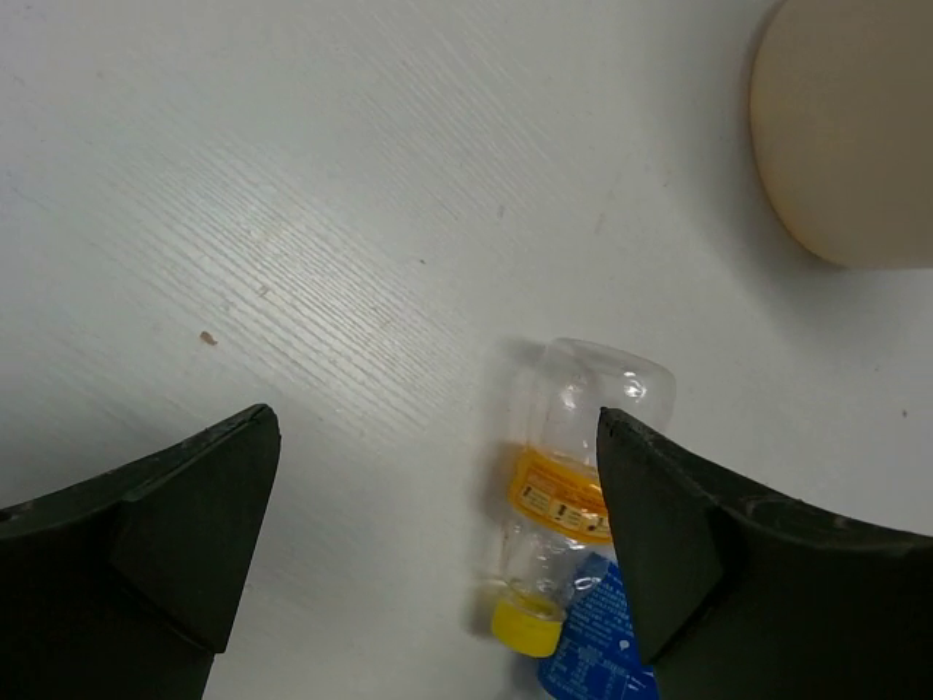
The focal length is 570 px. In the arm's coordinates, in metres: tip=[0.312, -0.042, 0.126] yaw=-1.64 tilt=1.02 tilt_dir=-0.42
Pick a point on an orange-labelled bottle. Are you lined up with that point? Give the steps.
Orange-labelled bottle: pixel (583, 467)
Spot straight below the gripper: (315, 404)
Offset right in the picture ≈ 0.110 m
Offset up in the picture ≈ -0.029 m
Picture right, in the arm's axes = (cos(yaw), sin(yaw)) = (cos(-1.64), sin(-1.64)) = (-0.069, -0.998)
Picture up, in the arm's axes = (-sin(yaw), cos(yaw)) = (0.998, -0.069)
Move = offset right × picture right + offset up × picture up = 0.110 × (-0.069, -0.998) + (-0.029) × (0.998, -0.069) = (-0.037, -0.108) m
Goal = tip + move = (0.312, -0.042) + (-0.037, -0.108) = (0.275, -0.150) m
Length of the move = √((-0.037)² + (-0.108)²) = 0.114 m
Lined up (within 0.02 m)? 0.114 ≥ 0.02, so no
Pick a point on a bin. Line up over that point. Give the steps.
Bin: pixel (846, 131)
Spot straight below the gripper: (315, 404)
Offset right in the picture ≈ 0.274 m
Offset up in the picture ≈ 0.149 m
Picture right, in the arm's axes = (cos(yaw), sin(yaw)) = (cos(-1.64), sin(-1.64)) = (-0.069, -0.998)
Picture up, in the arm's axes = (-sin(yaw), cos(yaw)) = (0.998, -0.069)
Move = offset right × picture right + offset up × picture up = 0.274 × (-0.069, -0.998) + 0.149 × (0.998, -0.069) = (0.130, -0.284) m
Goal = tip + move = (0.312, -0.042) + (0.130, -0.284) = (0.442, -0.326) m
Length of the move = √(0.130² + (-0.284)²) = 0.312 m
Lined up already (within 0.02 m)? 0.312 ≥ 0.02, so no
